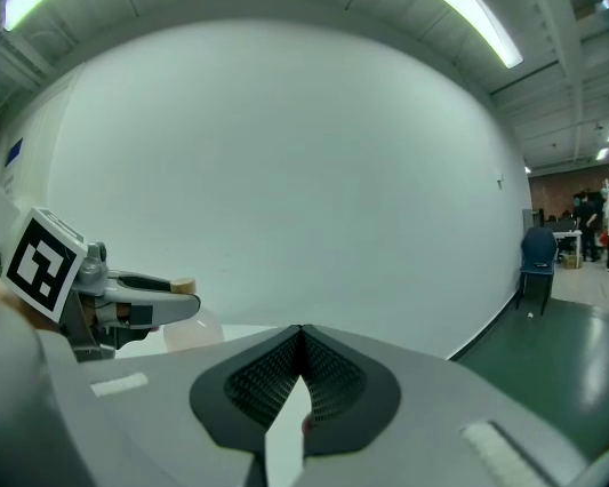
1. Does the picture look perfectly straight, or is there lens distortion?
Strong wide-angle lens distortion
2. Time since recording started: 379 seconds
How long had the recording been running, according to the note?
The recording had been running for 379 seconds.
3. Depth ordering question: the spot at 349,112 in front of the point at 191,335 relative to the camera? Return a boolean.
False
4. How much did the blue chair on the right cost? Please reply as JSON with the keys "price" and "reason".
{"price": null, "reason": "The photo doesn't show what the chair cost."}
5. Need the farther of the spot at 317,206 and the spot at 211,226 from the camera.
spot at 317,206
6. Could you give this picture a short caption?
Gripper's view of a white-walled workspace
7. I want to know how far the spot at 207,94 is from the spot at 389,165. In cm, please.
76.6
